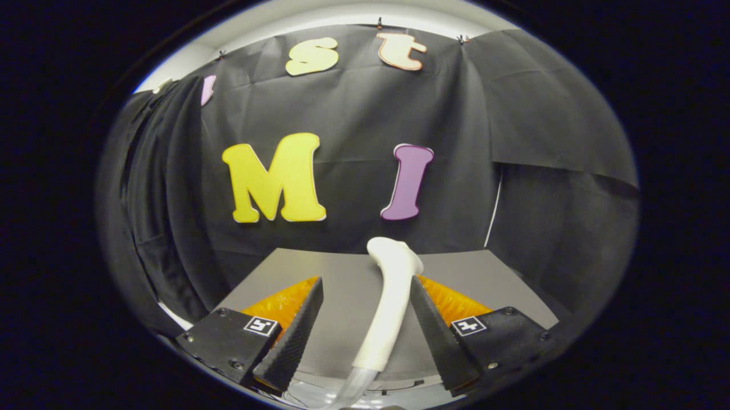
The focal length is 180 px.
Q1. what depth is the spot at (234, 290) at
Roughly is fine.
A1. The depth at the spot at (234, 290) is 22 centimetres.

Q2. Say the depth of the spot at (223, 201). Roughly is fine.
A2. The camera is separated from the spot at (223, 201) by 54 centimetres.

Q3. What's the distance to the spot at (376, 189) from the camera position? Roughly is fine.
A3. By my estimate, the spot at (376, 189) is 59 centimetres from the camera.

Q4. depth of the spot at (323, 140)
Roughly is fine.
A4. From the viewpoint of this photo, the spot at (323, 140) is 53 centimetres away.

Q5. The spot at (437, 316) and the spot at (376, 172): how much farther off is the second one? Roughly is fine.
A5. The depth of the spot at (376, 172) exceeds that of the spot at (437, 316) by 49 centimetres.

Q6. how far away is the spot at (447, 188) from the camera in this shot
Roughly is fine.
A6. From where the picture was taken, the spot at (447, 188) is about 59 centimetres away.

Q7. How far is the spot at (323, 140) located from the spot at (223, 201)? Roughly is fine.
A7. The 3D distance between the spot at (323, 140) and the spot at (223, 201) comes to 47 centimetres.

